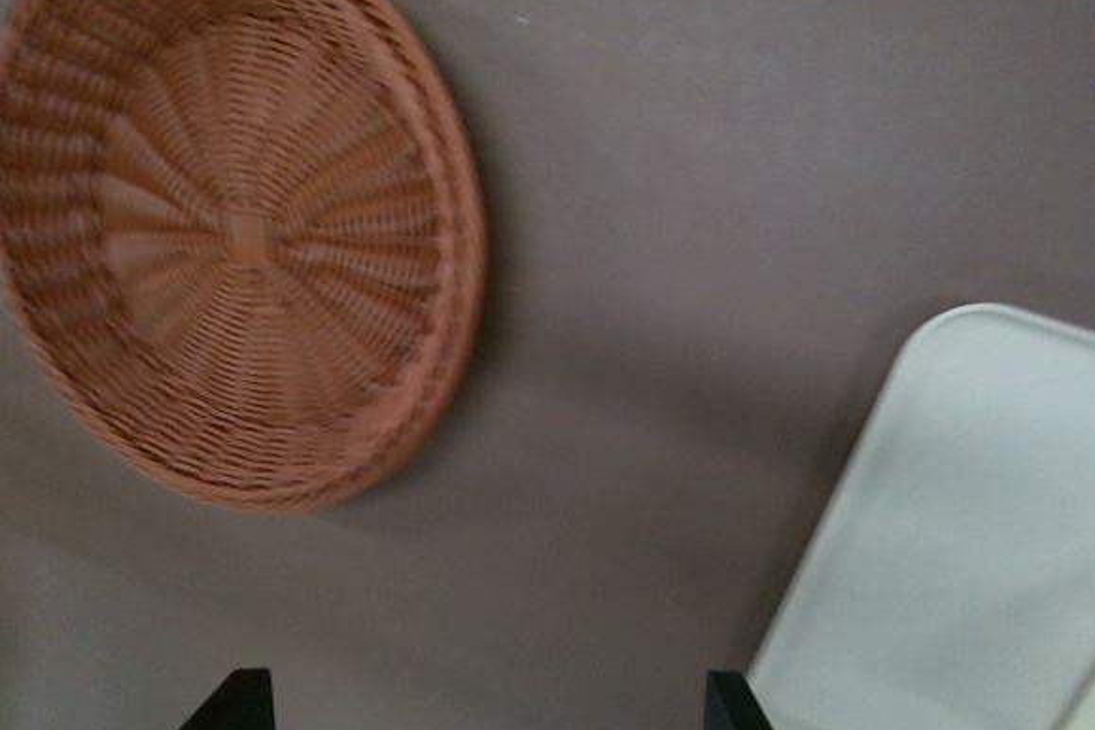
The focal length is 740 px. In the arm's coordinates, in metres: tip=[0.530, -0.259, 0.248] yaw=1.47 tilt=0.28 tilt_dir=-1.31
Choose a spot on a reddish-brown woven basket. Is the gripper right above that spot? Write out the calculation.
Reddish-brown woven basket: pixel (235, 199)
Going straight down, the gripper lands at: (643, 425)
Gap right in the picture ≈ -0.227 m
Gap up in the picture ≈ 0.120 m
Picture right, in the arm's axes = (cos(yaw), sin(yaw)) = (cos(1.47), sin(1.47)) = (0.101, 0.995)
Picture up, in the arm's axes = (-sin(yaw), cos(yaw)) = (-0.995, 0.101)
Move = gap right × picture right + gap up × picture up = -0.227 × (0.101, 0.995) + 0.120 × (-0.995, 0.101) = (-0.142, -0.214) m
Target = tip + move = (0.530, -0.259) + (-0.142, -0.214) = (0.388, -0.473) m
Distance to move = √((-0.142)² + (-0.214)²) = 0.257 m
Lined up (within 0.02 m)? 0.257 ≥ 0.02, so no
